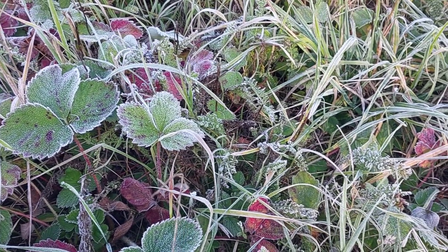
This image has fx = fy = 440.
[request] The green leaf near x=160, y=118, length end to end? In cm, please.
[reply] 7.1 cm
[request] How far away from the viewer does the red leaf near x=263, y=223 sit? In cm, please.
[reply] 36.5 cm
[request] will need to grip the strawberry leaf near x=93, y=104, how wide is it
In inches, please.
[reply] 1.3 in
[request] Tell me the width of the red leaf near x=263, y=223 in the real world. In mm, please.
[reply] 25 mm
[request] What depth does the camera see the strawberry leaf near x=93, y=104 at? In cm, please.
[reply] 35.1 cm
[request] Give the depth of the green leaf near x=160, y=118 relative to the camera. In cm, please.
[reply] 35.2 cm
